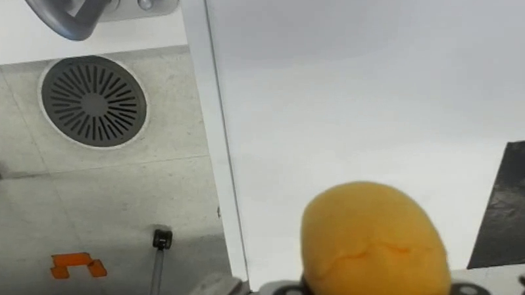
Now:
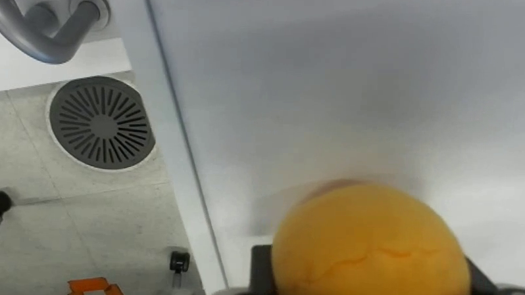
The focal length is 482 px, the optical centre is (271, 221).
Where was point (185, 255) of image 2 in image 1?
[168, 233]
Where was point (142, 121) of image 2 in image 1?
[132, 101]
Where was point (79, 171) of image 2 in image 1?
[69, 147]
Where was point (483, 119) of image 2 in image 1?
[428, 97]
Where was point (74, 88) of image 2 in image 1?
[66, 66]
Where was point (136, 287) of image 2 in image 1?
[118, 263]
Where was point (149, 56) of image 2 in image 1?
[197, 40]
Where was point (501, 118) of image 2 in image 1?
[440, 97]
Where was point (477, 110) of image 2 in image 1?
[423, 90]
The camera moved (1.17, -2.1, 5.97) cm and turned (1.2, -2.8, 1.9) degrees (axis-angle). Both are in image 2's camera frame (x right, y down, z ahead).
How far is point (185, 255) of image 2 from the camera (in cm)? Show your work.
In image 1: (168, 233)
Lens distortion: small
Without the rotation = (168, 233) rotated by (-1.2, 2.8, -1.9) degrees = (193, 246)
Disparity in y = 246 − 255 = -9 px, too small to triangulate
Depth ≈ 125.2 cm
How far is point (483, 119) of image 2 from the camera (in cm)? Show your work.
In image 1: (428, 97)
Lens distortion: small
Without the rotation = (428, 97) rotated by (-1.2, 2.8, -1.9) degrees = (449, 100)
Disparity in x = 449 − 483 = -34 px
Pixels from centre = 449 − 271 = 178 px
Depth = (focal length × move right − pixels from centre × move ahead) ÷ disparity = (482 × 1.17 − 178 × 5.97) ÷ (-34) = (563.94 − 1062.66) ÷ (-34) = -498.72 ÷ (-34) = 14.7 cm
